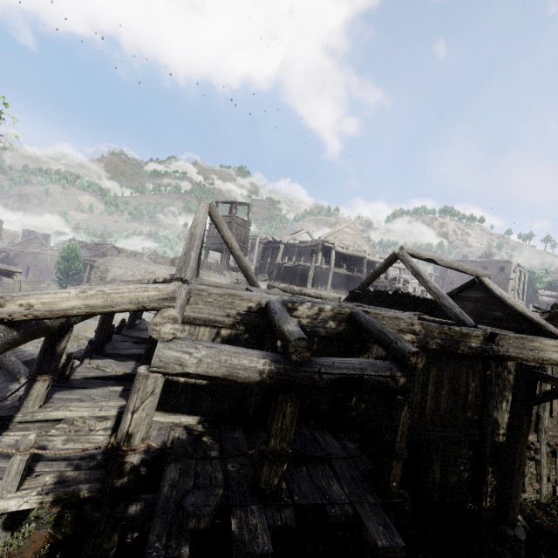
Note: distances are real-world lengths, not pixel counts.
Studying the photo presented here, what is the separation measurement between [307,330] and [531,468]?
29.4ft

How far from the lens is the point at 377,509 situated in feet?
15.5

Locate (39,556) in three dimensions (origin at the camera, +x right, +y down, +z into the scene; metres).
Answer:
(-4.84, 5.61, 5.64)

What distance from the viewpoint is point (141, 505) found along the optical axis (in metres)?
4.01

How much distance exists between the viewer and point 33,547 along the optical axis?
5789mm

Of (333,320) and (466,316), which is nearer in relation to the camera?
(333,320)

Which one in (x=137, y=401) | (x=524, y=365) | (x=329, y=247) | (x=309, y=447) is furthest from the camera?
(x=329, y=247)

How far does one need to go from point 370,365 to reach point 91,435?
5695 millimetres

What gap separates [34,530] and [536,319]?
56.2ft

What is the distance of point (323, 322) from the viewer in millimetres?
7133

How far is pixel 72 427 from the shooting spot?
5.64 m

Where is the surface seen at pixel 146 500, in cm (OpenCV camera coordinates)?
(-193, 323, 408)

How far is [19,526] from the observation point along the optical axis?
6.21 m

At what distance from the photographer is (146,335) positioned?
13.5 metres

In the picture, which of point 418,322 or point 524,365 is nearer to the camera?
point 524,365

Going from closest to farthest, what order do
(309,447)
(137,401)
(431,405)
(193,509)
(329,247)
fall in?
(193,509), (137,401), (309,447), (431,405), (329,247)

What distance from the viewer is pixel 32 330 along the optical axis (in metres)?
4.57

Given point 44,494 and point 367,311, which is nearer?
point 44,494

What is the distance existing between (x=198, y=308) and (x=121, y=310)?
2173mm

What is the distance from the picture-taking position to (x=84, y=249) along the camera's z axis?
170 ft

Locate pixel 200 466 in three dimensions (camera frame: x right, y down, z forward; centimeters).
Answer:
(-141, 333, 497)

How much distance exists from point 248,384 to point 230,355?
556mm

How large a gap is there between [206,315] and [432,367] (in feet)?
21.7
